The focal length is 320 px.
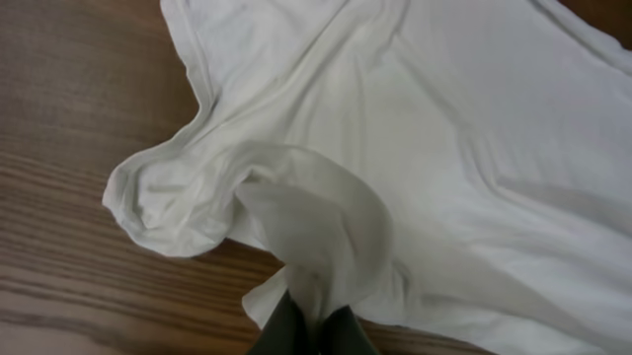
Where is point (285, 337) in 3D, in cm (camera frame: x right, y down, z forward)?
(-0.6, 3.0, 6.0)

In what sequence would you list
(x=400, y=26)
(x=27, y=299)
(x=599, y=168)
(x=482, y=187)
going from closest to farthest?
(x=27, y=299), (x=400, y=26), (x=482, y=187), (x=599, y=168)

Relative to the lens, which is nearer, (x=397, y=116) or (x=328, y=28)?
(x=328, y=28)

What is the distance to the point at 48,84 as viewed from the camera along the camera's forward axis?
0.786 ft

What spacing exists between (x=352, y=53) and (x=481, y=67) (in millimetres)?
150

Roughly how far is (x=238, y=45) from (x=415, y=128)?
18.5cm

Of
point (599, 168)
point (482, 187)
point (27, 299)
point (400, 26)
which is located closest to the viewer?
point (27, 299)

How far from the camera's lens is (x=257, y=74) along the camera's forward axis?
11.06 inches

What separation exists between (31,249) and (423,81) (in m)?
0.368

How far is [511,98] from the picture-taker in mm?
356

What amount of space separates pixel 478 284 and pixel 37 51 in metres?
0.452

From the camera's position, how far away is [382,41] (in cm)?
31.2

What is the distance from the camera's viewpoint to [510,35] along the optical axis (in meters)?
0.354

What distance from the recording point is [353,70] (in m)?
0.305

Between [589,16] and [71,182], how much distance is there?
0.574 metres

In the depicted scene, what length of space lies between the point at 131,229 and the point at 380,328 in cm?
24.7

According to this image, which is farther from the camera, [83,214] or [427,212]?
[427,212]

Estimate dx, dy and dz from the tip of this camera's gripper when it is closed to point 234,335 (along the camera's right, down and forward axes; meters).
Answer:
(-0.071, 0.105, 0.185)

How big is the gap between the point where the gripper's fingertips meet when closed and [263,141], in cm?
20.4

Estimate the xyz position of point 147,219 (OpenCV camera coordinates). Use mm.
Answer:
(-138, 34, 260)

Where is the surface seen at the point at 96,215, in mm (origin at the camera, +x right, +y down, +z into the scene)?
(-173, 29, 250)

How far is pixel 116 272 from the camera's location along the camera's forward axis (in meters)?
0.254

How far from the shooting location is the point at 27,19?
235mm

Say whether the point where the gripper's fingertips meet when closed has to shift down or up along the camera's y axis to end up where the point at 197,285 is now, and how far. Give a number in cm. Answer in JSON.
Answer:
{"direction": "down", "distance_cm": 5.8}

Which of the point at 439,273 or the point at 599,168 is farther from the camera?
the point at 599,168

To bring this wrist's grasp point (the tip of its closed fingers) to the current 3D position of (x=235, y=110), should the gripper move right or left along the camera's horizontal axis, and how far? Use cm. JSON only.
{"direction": "left", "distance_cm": 6.9}

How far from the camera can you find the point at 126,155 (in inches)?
10.04
